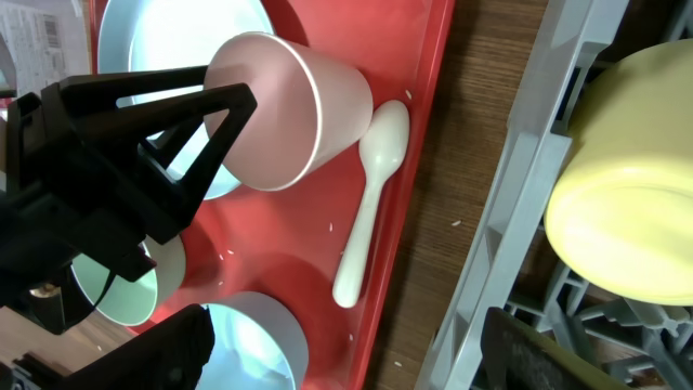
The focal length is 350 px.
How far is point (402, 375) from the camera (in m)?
0.279
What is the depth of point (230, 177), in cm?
28.4
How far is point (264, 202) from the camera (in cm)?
28.8
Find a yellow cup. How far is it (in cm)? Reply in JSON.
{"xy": [617, 185], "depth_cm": 10.2}
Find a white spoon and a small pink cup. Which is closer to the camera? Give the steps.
White spoon: at (368, 206), depth ≈ 24.8 cm
Small pink cup: at (292, 108), depth ≈ 21.1 cm
Comparison: 21.1 < 24.8
Answer: small pink cup
